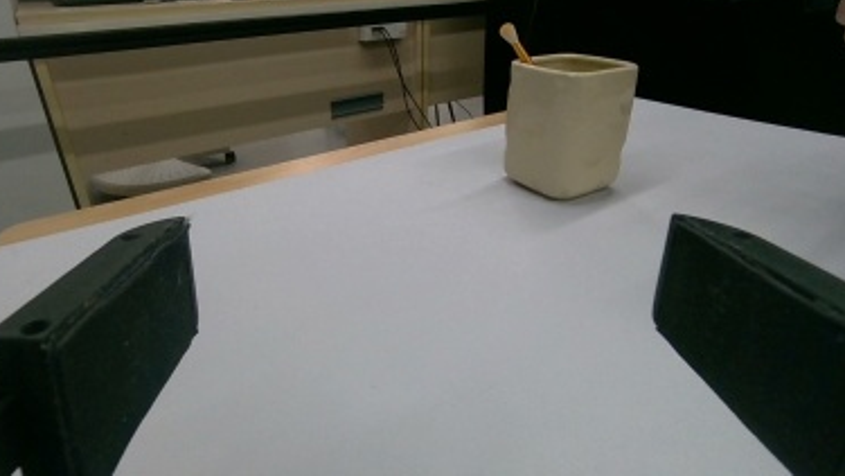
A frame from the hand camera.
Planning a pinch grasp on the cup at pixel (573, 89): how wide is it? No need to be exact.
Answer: 4 in.
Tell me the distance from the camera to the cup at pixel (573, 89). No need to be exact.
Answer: 15 in.
